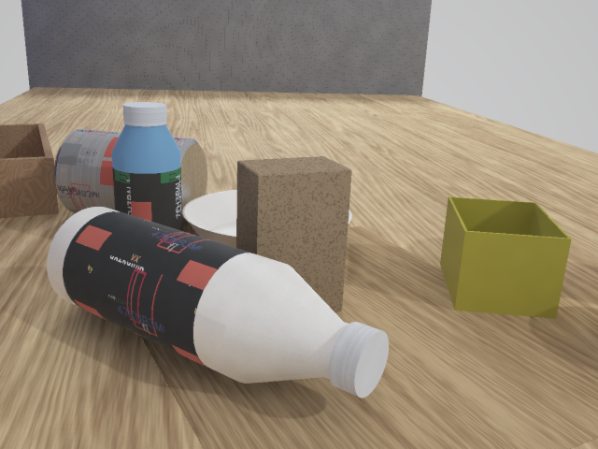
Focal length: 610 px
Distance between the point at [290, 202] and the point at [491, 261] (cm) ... 13.2 cm
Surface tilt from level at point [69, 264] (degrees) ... 73 deg
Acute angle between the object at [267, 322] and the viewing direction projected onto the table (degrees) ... 55 deg
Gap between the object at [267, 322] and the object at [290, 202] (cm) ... 0.9 cm
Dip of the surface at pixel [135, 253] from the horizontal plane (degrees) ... 40 deg
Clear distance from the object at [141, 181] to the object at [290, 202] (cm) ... 8.7 cm
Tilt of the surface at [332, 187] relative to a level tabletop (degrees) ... 90 deg
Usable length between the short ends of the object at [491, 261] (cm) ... 7.7 cm
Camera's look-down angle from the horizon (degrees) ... 18 deg
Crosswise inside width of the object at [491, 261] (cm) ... 6.0 cm
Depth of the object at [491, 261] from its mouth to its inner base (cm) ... 5.2 cm
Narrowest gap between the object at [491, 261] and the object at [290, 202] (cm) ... 7.3 cm
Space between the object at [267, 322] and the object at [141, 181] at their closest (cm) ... 4.5 cm
